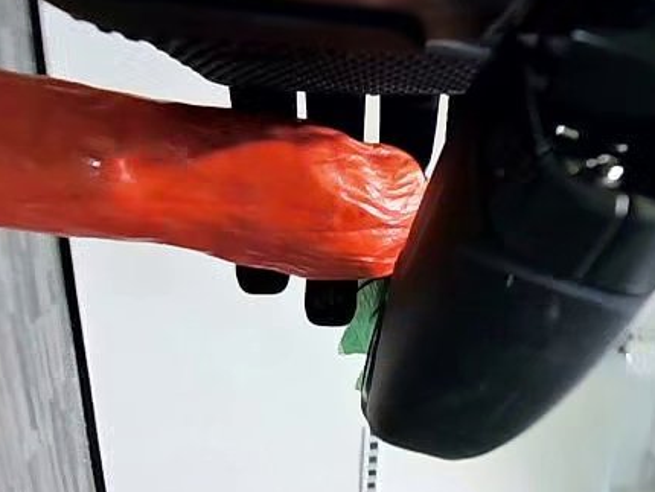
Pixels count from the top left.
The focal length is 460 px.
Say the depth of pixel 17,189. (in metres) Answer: Estimated at 0.089 metres.
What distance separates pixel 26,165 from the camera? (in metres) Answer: It's about 0.089 metres away.
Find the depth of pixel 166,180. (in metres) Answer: 0.088 metres from the camera.
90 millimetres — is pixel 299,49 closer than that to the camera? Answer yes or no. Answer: yes
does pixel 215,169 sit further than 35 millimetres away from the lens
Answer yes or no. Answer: yes
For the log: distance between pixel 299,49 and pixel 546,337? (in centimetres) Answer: Roughly 5.4 centimetres.
